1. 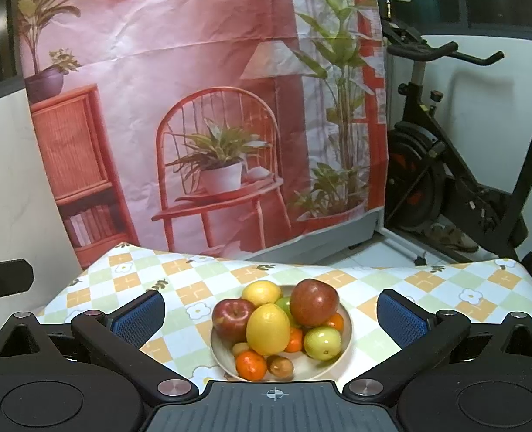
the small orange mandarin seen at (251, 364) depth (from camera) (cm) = 35.7
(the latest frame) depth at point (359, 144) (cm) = 121.7
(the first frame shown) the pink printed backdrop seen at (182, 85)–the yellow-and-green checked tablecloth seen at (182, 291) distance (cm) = 59.8
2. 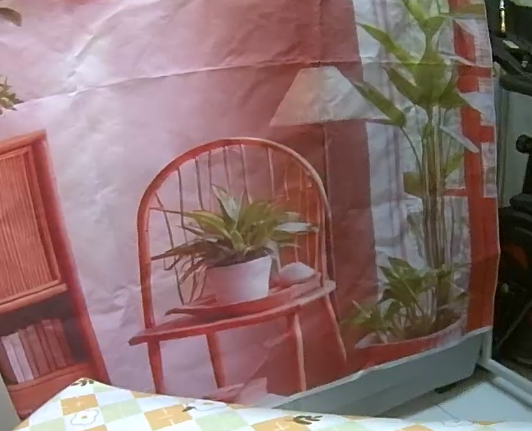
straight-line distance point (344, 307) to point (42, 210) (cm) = 68.2
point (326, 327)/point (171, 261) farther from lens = point (326, 327)
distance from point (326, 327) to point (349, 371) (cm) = 13.8
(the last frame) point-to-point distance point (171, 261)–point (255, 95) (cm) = 36.3
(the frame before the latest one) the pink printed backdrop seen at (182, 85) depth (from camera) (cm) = 86.4
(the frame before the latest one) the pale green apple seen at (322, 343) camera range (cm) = 37.3
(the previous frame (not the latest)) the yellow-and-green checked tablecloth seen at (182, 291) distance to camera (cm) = 56.1
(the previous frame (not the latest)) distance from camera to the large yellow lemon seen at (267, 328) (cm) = 36.5
